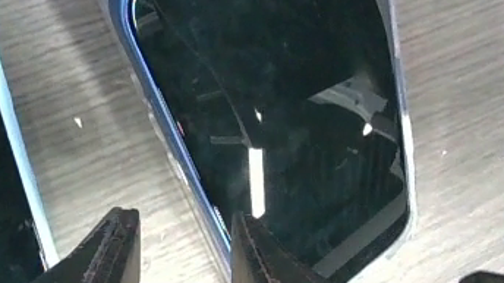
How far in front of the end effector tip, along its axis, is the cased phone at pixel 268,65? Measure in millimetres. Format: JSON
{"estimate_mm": 27}
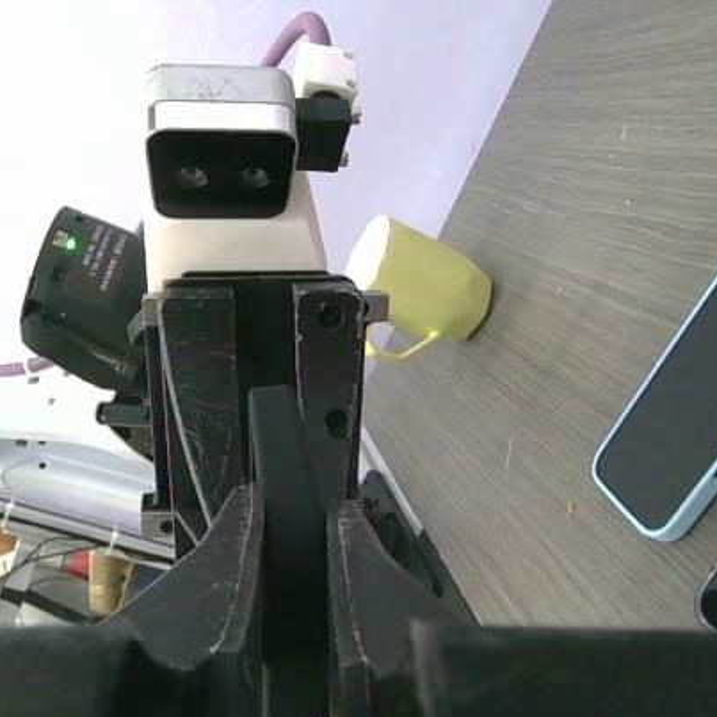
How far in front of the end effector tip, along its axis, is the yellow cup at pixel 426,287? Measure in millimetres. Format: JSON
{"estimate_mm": 366}
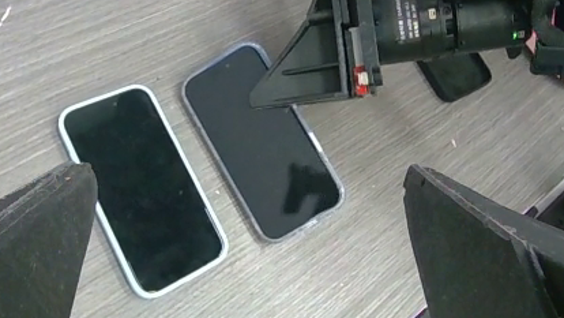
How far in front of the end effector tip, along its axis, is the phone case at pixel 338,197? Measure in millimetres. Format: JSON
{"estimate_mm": 149}
